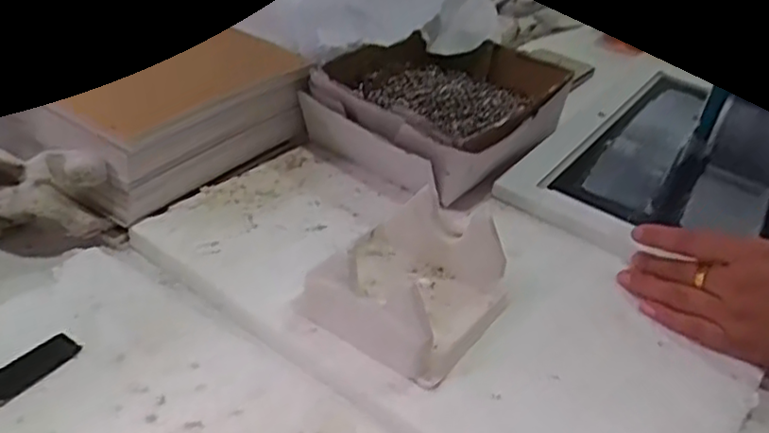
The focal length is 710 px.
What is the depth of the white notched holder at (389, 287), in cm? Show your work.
Opposite edges: (484, 209), (359, 351)
Real span ≈ 12.0 cm
Span in pixels = √((484 - 359)² + (351 - 209)²) = 189 px
Distance from the camera = focal length · real span / span in pixels = 710 · 12.0 / 189 = 45.1 cm
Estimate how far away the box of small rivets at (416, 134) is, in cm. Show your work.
Opposite edges: (298, 92), (569, 92)
Real span ≈ 24.9 cm
Span in pixels = 569 - 298 = 271 px
Distance from the camera = focal length · real span / span in pixels = 710 · 24.9 / 271 = 65.2 cm
